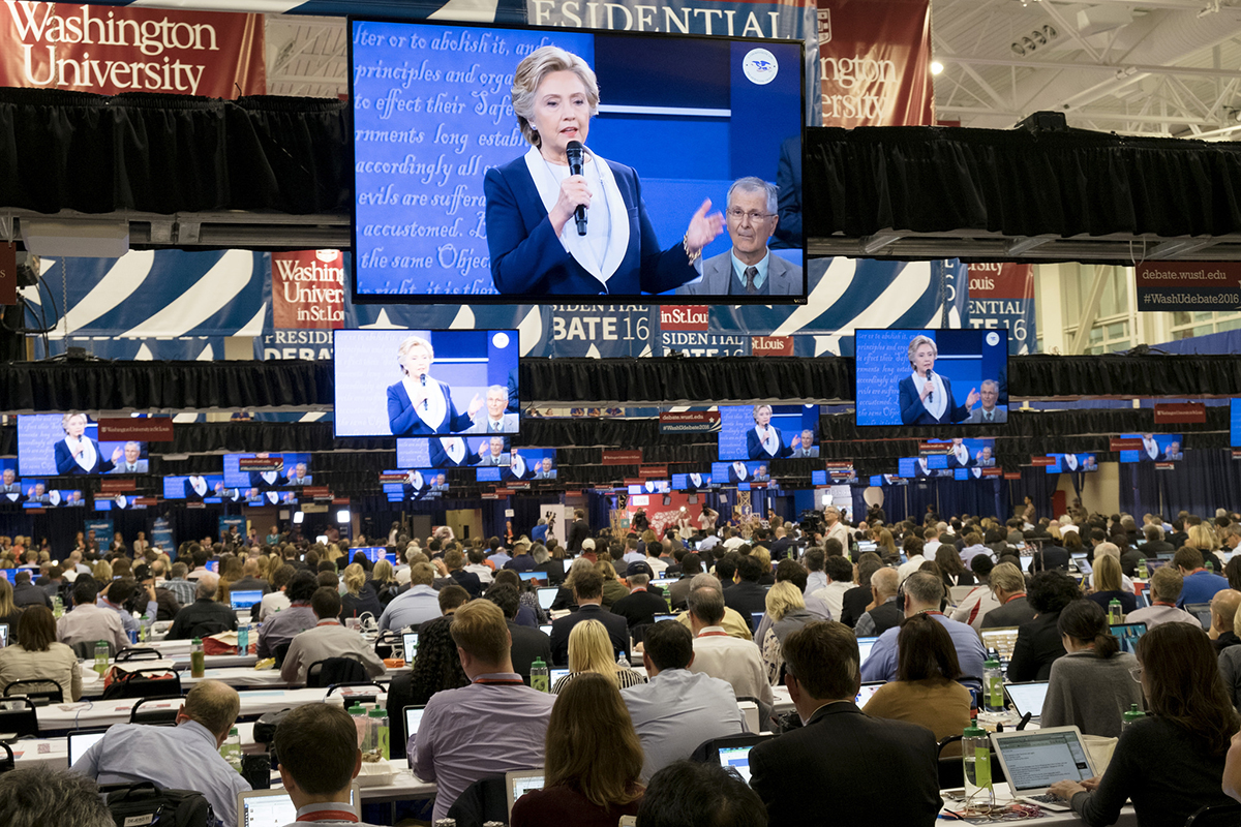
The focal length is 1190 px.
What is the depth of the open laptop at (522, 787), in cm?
417.2
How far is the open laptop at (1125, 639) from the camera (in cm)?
743.8
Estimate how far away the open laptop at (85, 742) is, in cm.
545.3
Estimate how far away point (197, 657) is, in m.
8.781
